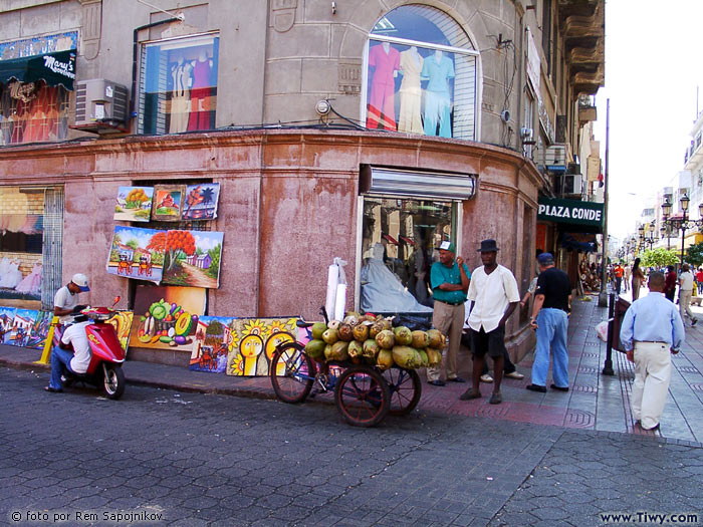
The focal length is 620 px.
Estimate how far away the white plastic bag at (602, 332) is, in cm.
1032.8
